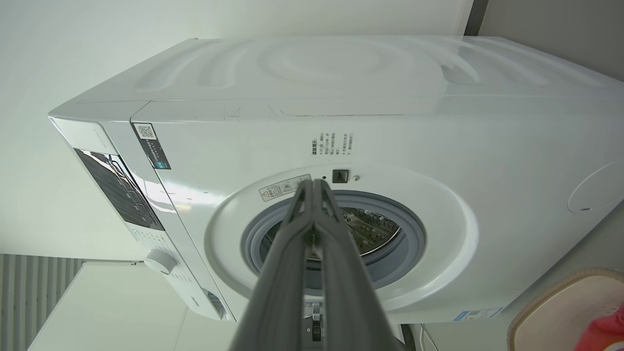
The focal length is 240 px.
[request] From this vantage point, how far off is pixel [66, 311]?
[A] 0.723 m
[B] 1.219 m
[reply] B
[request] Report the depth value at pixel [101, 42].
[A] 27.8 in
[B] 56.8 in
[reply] A
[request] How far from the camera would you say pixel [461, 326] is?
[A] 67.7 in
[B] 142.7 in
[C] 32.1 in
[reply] C
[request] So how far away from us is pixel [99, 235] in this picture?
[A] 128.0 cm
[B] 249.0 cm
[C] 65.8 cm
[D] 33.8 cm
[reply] A
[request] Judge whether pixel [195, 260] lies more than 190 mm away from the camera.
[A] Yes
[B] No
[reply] A
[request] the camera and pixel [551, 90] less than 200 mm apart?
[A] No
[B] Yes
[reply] A
